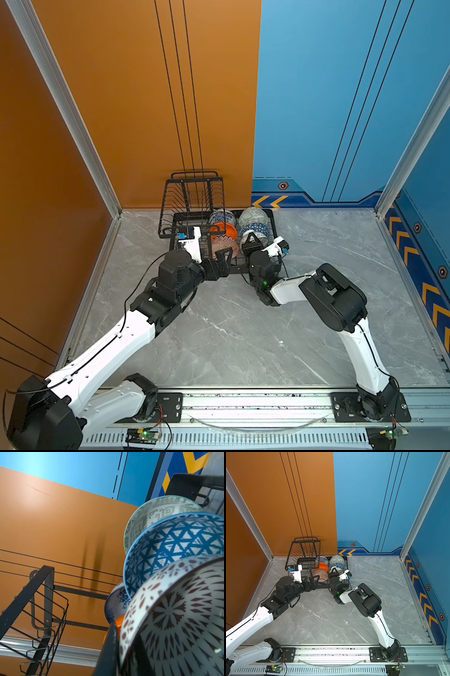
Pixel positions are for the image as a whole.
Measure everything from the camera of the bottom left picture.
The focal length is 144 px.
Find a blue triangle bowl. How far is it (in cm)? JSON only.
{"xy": [178, 538], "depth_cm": 13.8}
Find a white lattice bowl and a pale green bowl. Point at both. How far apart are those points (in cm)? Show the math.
White lattice bowl: pixel (211, 612), depth ≈ 12.2 cm
Pale green bowl: pixel (156, 514), depth ≈ 20.6 cm
Difference in the image plane ≈ 10.0 cm
Depth difference = 20.6 − 12.2 = 8.4 cm
Straight-line distance = √(difference in the image plane² + depth difference²) = √(10.0² + 8.4²) = 13.1 cm
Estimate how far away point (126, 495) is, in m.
0.329
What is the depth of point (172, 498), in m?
0.178
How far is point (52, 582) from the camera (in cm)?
28.8
